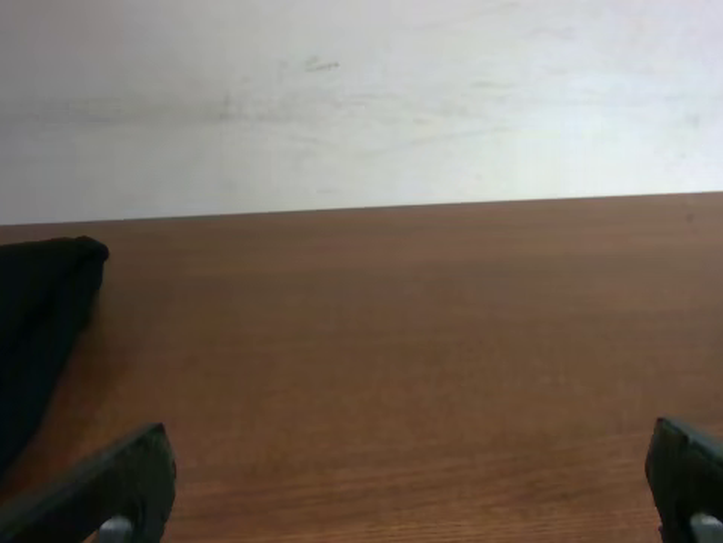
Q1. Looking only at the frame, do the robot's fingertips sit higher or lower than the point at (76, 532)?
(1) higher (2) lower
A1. 1

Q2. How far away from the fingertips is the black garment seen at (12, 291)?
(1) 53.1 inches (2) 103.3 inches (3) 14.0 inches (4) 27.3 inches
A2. 3

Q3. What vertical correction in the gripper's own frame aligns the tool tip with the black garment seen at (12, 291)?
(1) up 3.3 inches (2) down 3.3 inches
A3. 2

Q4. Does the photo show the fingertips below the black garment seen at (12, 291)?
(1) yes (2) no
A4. 1

